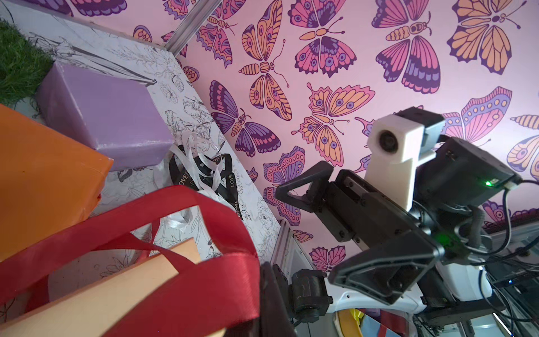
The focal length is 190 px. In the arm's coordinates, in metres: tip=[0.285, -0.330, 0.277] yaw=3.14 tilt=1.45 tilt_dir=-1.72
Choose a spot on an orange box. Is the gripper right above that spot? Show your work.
Orange box: at (55, 172)
Spot straight below the gripper: below the picture
Gap right in the picture ≈ -0.115 m
Gap up in the picture ≈ 0.108 m
Picture right, in the arm's axes = (cos(yaw), sin(yaw)) = (cos(3.14), sin(3.14)) = (-1.000, 0.002)
Picture up, in the arm's axes = (-sin(yaw), cos(yaw)) = (-0.002, -1.000)
Move = gap right · picture right + gap up · picture up = -0.115 · (-1.000, 0.002) + 0.108 · (-0.002, -1.000) = (0.115, -0.108) m
Target = tip + move = (0.285, -0.330) + (0.115, -0.108) = (0.400, -0.438) m
Length of the move = √(0.115² + (-0.108)²) = 0.158 m
Lined up (within 0.02 m)? 0.158 ≥ 0.02, so no
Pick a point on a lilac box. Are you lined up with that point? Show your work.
Lilac box: at (98, 108)
Spot straight below the gripper: below the picture
Gap right in the picture ≈ -0.142 m
Gap up in the picture ≈ 0.216 m
Picture right, in the arm's axes = (cos(yaw), sin(yaw)) = (cos(3.14), sin(3.14)) = (-1.000, 0.002)
Picture up, in the arm's axes = (-sin(yaw), cos(yaw)) = (-0.002, -1.000)
Move = gap right · picture right + gap up · picture up = -0.142 · (-1.000, 0.002) + 0.216 · (-0.002, -1.000) = (0.142, -0.216) m
Target = tip + move = (0.285, -0.330) + (0.142, -0.216) = (0.427, -0.546) m
Length of the move = √(0.142² + (-0.216)²) = 0.258 m
Lined up (within 0.02 m)? 0.258 ≥ 0.02, so no
